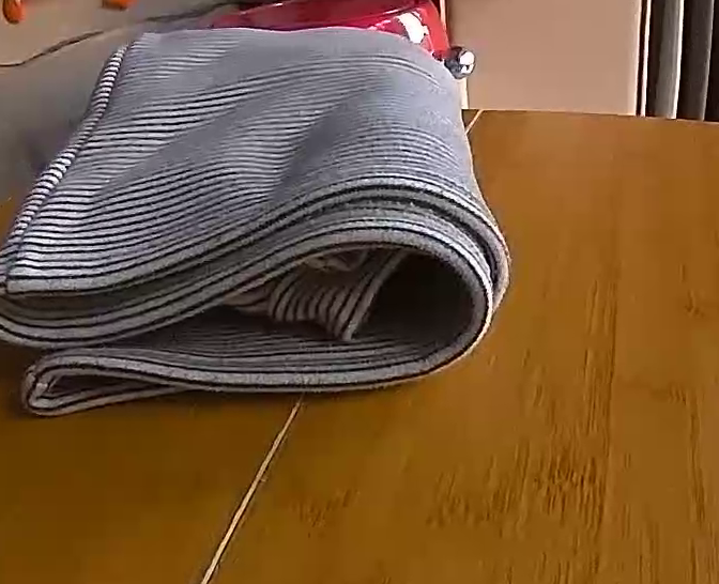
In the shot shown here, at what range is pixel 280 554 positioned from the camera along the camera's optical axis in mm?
181

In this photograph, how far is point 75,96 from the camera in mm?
1140

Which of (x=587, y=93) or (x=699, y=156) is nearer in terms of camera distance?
(x=699, y=156)

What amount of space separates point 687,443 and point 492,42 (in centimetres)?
75.8

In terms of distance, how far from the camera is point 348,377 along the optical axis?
228mm

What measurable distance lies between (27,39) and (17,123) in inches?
27.76

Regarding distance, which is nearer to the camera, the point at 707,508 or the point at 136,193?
the point at 707,508

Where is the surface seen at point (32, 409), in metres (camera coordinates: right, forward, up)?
(-0.109, 0.246, -0.033)

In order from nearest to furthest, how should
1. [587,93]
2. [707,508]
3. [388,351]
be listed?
[707,508] → [388,351] → [587,93]

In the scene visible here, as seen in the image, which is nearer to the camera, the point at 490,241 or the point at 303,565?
the point at 303,565

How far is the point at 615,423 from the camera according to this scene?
0.674 ft

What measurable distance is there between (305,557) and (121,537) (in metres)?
0.052

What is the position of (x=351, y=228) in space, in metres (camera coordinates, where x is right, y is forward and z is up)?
(-0.002, 0.212, 0.017)

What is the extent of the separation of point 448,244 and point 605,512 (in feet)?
0.265

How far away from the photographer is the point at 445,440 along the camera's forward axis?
20.9 centimetres

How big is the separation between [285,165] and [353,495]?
0.112m

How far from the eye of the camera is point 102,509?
0.671ft

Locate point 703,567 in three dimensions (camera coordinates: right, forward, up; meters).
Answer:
(0.075, 0.157, -0.060)

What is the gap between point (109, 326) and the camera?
9.42 inches

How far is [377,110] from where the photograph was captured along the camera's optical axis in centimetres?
26.8

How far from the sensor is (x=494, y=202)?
344mm

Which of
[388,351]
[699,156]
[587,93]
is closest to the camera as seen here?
[388,351]

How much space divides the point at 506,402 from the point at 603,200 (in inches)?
5.95
